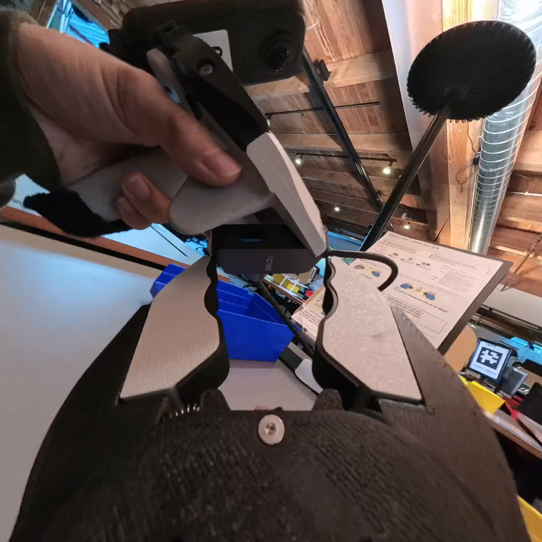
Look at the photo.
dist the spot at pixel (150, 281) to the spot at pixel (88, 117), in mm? 602
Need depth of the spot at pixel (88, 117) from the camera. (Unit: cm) 10.6
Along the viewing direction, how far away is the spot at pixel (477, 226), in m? 3.291
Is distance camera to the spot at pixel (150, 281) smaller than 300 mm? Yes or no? No
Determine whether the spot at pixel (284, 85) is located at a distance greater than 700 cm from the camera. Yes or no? No
